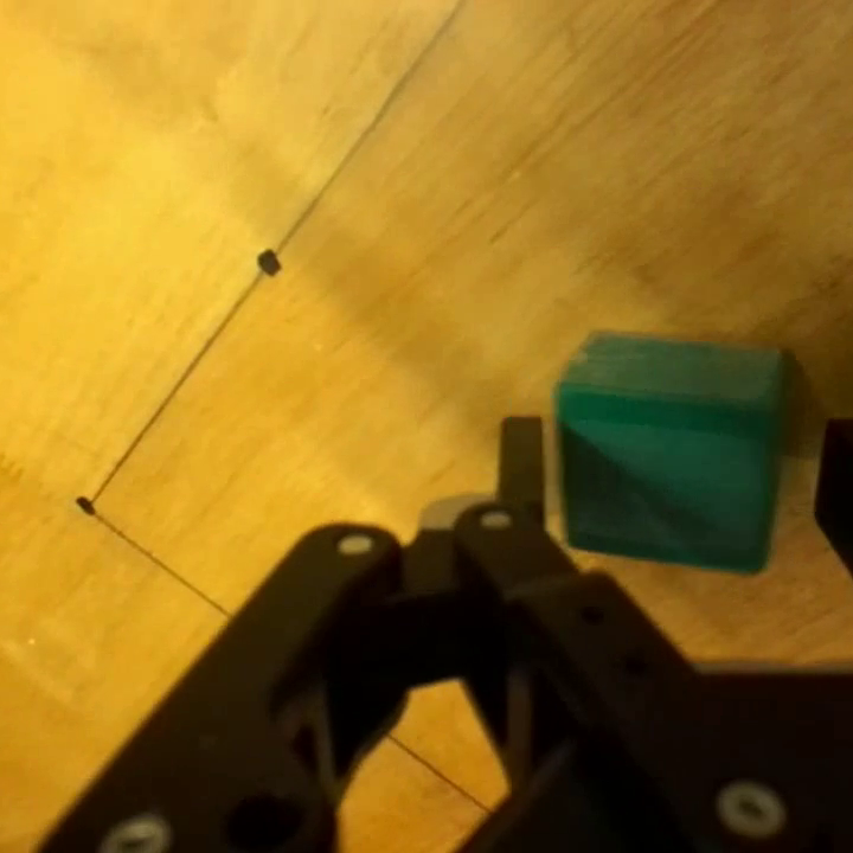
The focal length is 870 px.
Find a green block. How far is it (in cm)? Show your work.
Position in the image: (669, 474)
Edges: (555, 432), (781, 465)
Apparent size = sqrt((781 - 555)^2 + (465 - 432)^2) = 228 px
Real size ≈ 4.0 cm
Depth = focal length * real size / apparent size = 870 * 4.0 / 228 = 15.3 cm
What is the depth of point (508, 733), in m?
0.109
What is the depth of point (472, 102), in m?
0.171
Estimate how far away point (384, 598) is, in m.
0.112
